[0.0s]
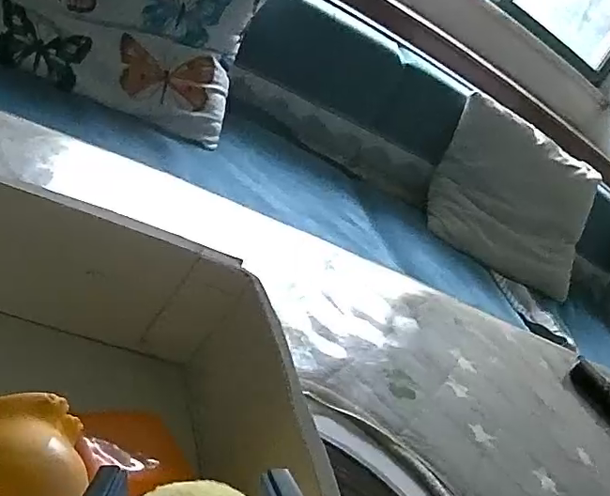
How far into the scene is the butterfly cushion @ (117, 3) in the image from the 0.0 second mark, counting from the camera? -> 145 centimeters
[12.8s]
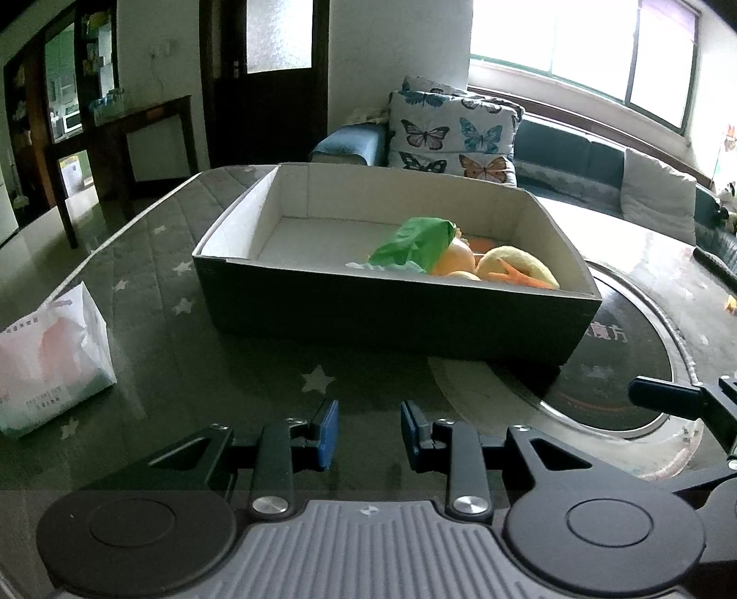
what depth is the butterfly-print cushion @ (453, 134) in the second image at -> 139 centimeters
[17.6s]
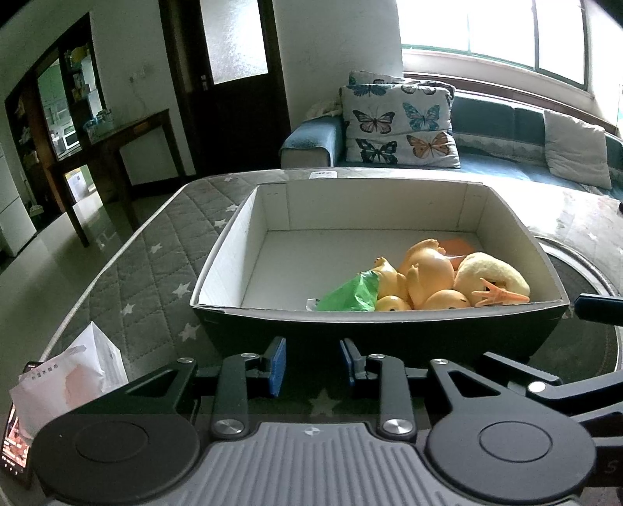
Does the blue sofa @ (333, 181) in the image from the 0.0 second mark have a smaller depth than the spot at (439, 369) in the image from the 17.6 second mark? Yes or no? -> no
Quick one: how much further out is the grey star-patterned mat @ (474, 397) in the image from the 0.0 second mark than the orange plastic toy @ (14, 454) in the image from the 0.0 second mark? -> 36 centimeters
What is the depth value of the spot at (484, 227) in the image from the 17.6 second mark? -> 31 centimeters
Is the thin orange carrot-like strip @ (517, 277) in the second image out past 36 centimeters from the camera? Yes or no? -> no
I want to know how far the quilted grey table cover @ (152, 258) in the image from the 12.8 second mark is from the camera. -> 34 centimeters
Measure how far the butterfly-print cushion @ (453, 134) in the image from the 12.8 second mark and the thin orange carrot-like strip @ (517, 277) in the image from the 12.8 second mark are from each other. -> 148 centimeters
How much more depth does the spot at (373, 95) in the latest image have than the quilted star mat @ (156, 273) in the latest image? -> 98 centimeters
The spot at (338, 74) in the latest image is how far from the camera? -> 156 centimeters
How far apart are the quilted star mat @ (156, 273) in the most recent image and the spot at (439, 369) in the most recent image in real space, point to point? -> 37 centimeters
